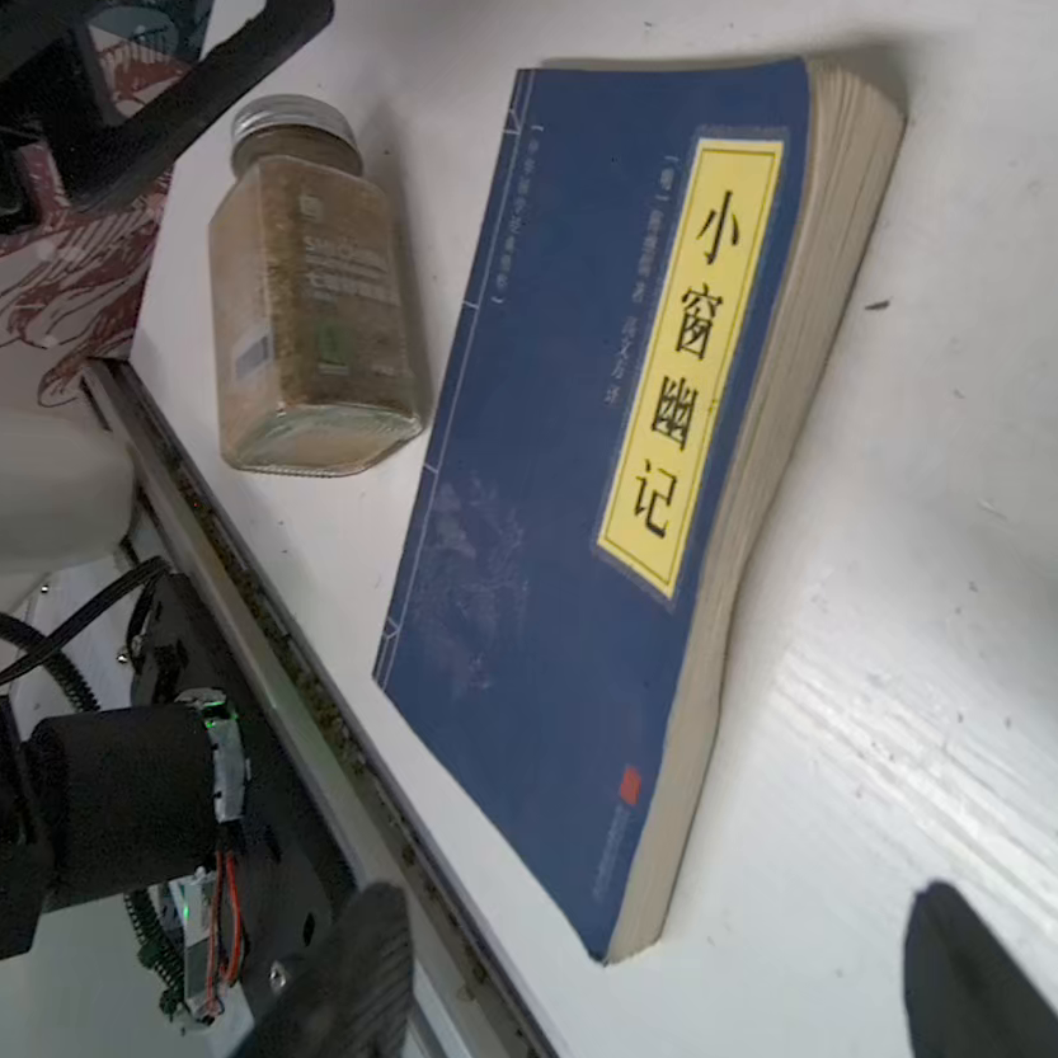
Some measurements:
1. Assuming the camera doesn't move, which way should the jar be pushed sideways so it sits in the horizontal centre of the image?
right
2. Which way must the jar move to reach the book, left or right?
right
